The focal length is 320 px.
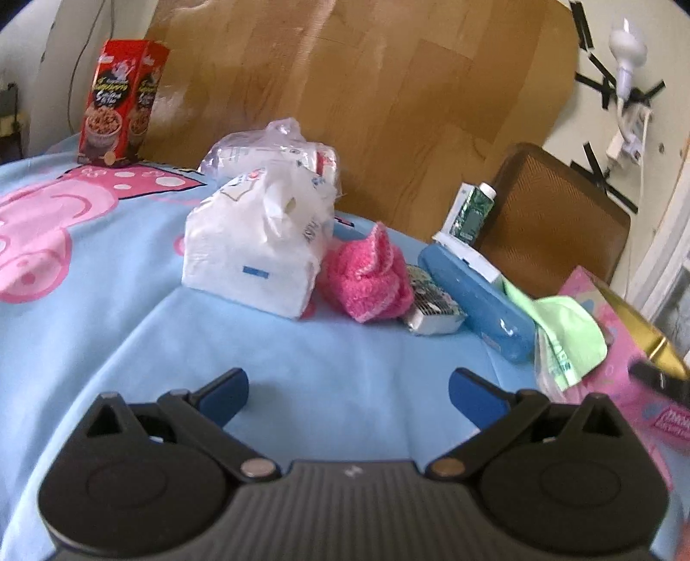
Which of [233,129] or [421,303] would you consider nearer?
[421,303]

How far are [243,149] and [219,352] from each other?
0.963ft

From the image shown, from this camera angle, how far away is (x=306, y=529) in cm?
4.1

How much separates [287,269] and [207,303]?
0.055 m

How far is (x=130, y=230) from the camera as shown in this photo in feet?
0.699

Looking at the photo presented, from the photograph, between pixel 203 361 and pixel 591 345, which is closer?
pixel 203 361

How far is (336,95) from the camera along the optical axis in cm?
42.4

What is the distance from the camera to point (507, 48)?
345 mm

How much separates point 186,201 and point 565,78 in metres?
0.588

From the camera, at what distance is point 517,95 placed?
38.7 centimetres

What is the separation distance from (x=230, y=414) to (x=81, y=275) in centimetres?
14.6

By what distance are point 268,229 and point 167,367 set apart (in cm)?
9.1

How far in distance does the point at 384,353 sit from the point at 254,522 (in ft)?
0.538

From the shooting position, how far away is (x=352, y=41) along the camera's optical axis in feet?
1.229

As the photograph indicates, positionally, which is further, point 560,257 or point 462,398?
point 560,257

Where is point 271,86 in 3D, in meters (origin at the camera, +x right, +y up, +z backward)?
(-0.129, 0.332, -0.417)

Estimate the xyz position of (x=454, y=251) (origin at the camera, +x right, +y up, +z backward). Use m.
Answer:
(0.092, 0.041, -0.280)

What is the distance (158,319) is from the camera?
154 mm

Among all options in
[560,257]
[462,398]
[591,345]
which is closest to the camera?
[462,398]

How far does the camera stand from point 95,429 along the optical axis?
6.0 centimetres

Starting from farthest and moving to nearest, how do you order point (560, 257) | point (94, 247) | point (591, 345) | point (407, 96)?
point (560, 257), point (407, 96), point (591, 345), point (94, 247)

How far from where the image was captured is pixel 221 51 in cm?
38.0

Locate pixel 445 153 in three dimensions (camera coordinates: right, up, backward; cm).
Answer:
(14.6, 22.7, -46.1)
